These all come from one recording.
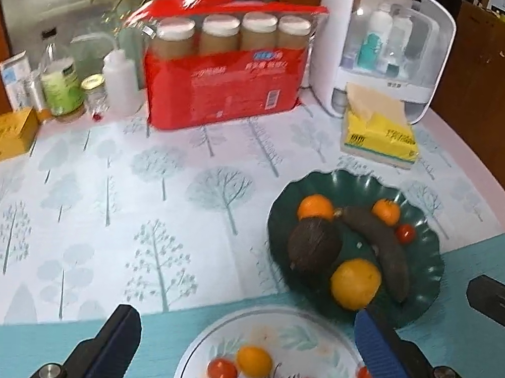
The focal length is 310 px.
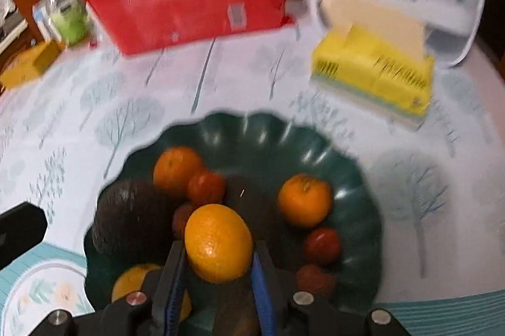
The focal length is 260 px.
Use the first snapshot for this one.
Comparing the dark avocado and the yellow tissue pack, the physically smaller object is the dark avocado.
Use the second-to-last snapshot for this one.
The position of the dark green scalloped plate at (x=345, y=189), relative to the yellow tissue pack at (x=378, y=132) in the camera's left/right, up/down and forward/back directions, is 0.077 m to the left, 0.103 m down and 0.035 m back.
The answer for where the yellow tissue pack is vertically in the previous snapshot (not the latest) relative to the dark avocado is up.
